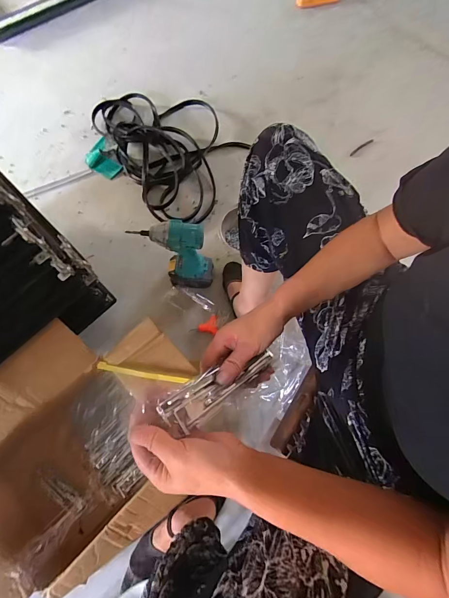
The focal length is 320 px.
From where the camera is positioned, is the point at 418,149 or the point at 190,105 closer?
the point at 418,149

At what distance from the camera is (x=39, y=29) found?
4.524 feet

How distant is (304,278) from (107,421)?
65.8cm

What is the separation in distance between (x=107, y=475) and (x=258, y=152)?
78.4 cm

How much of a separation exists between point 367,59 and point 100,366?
4.775 feet

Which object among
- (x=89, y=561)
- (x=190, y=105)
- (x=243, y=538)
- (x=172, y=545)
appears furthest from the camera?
(x=190, y=105)

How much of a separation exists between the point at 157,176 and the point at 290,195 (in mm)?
692

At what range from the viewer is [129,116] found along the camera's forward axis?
1181 mm

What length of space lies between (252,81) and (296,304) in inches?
45.05

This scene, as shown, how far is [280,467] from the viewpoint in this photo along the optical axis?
324 mm

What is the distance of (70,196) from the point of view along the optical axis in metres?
1.085

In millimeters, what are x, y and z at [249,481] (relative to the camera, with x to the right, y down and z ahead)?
(23, 169, 295)

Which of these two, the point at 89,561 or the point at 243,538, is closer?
the point at 243,538

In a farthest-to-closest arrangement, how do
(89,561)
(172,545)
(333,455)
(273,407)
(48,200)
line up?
(48,200) → (273,407) → (89,561) → (172,545) → (333,455)

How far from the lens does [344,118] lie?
45.93 inches

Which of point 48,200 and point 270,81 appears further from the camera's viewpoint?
point 270,81

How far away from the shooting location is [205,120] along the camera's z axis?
3.887ft

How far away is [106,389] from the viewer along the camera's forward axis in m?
0.840

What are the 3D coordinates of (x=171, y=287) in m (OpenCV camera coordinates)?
(-0.156, -0.034, 0.947)

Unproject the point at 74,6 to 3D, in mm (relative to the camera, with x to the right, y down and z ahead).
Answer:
(-668, -1303, 1423)

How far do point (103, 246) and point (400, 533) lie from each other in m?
0.977

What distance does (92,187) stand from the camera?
1.109 metres

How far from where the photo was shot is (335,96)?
1194mm
